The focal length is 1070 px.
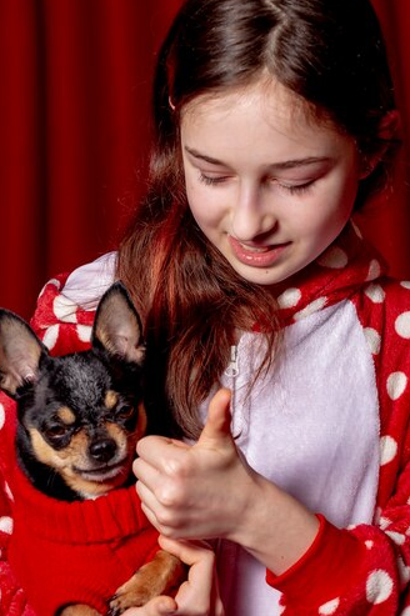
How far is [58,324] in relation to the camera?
1226 millimetres

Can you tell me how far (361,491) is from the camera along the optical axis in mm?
1175

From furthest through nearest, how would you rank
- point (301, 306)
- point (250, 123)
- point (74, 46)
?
point (74, 46)
point (301, 306)
point (250, 123)

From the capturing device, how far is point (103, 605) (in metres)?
1.03

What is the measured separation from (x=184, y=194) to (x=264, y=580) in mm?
441

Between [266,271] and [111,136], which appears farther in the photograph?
[111,136]

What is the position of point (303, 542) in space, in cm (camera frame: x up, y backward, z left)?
(-22, -100, -9)

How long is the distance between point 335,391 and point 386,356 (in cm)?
7

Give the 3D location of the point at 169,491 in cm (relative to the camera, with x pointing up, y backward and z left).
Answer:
(-16, -95, 3)

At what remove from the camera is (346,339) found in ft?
3.91

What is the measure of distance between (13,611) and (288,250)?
18.6 inches

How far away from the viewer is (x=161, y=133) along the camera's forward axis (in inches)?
48.6

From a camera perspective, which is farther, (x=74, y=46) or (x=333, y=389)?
(x=74, y=46)

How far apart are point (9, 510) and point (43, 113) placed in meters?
0.86

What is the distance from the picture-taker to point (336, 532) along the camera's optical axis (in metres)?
1.02

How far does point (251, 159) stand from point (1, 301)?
937mm

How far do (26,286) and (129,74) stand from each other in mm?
403

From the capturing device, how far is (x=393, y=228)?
6.30ft

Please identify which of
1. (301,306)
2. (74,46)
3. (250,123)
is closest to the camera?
(250,123)

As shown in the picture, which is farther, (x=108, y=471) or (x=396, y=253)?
(x=396, y=253)

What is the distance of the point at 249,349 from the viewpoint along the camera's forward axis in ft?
3.87

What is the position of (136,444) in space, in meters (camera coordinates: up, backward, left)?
(-0.13, -1.04, 0.07)

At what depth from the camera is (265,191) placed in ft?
3.42
